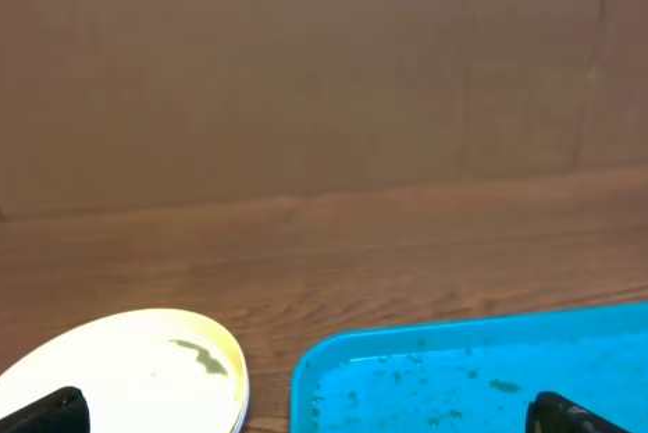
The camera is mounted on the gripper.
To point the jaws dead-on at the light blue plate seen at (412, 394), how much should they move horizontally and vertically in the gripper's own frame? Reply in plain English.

In gripper coordinates, pointing the fingers straight at the light blue plate seen at (412, 394) calls for a shift of 7.0 centimetres to the right and 14.6 centimetres down.

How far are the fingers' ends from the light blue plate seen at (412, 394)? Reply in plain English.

Measured from the fingertips, the light blue plate seen at (412, 394) is 22.6 centimetres away.

